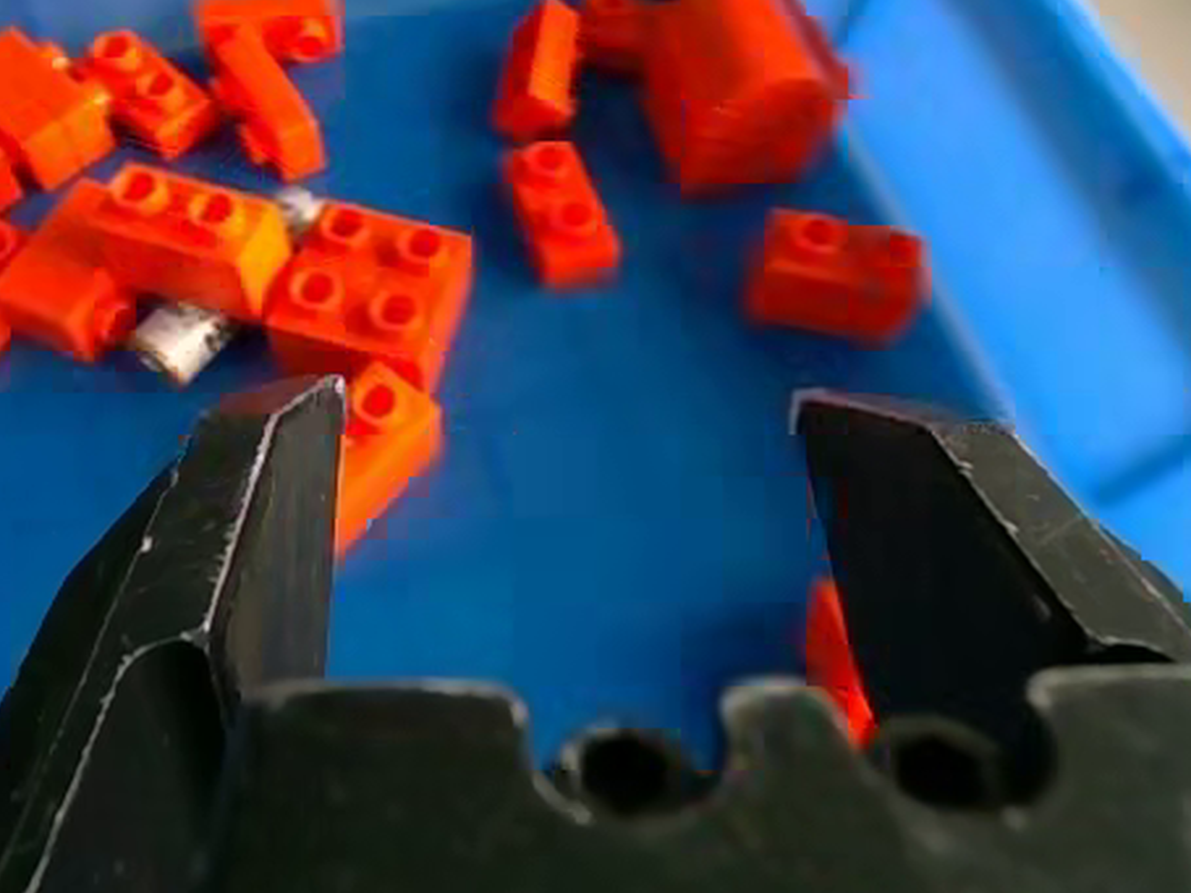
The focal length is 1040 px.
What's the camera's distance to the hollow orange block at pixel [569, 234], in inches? 8.1
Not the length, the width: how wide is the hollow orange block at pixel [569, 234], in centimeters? 1.6
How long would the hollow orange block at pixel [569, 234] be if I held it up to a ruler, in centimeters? 3.2
